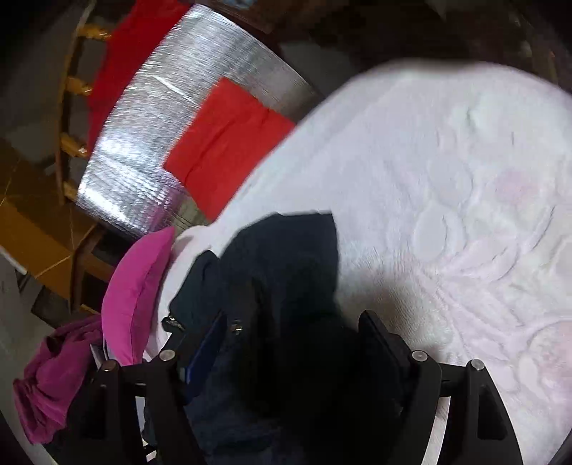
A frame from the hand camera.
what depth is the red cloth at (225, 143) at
About 59.7cm.
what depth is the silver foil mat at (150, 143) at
About 65.7cm.
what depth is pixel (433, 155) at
About 16.9cm.
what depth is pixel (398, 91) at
About 25.3cm.
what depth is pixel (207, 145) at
About 62.3cm.
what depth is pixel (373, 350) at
About 9.2cm.
